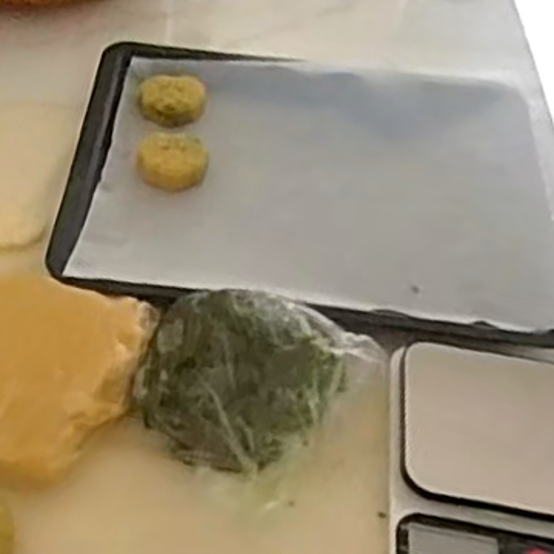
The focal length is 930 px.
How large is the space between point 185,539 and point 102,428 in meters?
0.087

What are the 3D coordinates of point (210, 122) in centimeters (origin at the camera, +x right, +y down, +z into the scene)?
(-6.0, -13.8, 82.7)

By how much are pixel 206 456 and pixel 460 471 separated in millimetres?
160

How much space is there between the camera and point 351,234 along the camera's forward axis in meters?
0.779

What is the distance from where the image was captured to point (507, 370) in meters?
0.662

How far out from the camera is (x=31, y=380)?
23.75 inches

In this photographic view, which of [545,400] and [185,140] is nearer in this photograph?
[545,400]

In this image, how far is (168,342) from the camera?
0.629 m

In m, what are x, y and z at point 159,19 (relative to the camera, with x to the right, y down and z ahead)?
(-0.121, -0.267, 0.949)

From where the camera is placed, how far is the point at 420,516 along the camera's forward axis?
602 millimetres

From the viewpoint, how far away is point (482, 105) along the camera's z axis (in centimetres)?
86.6

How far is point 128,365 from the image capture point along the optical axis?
0.624 meters

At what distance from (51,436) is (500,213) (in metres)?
0.415

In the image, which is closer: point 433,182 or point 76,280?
point 76,280

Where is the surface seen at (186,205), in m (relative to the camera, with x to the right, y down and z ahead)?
(-0.075, -0.060, 0.776)

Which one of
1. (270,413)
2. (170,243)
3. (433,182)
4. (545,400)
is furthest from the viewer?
(433,182)

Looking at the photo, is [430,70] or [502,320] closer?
[502,320]

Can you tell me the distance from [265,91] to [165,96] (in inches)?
3.55

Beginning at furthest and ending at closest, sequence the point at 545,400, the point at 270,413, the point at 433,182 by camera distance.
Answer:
the point at 433,182 → the point at 545,400 → the point at 270,413

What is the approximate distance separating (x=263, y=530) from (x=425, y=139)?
0.401 m

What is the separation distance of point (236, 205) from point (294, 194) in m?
0.051

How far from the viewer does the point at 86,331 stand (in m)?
0.633

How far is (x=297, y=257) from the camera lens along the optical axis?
0.757 m
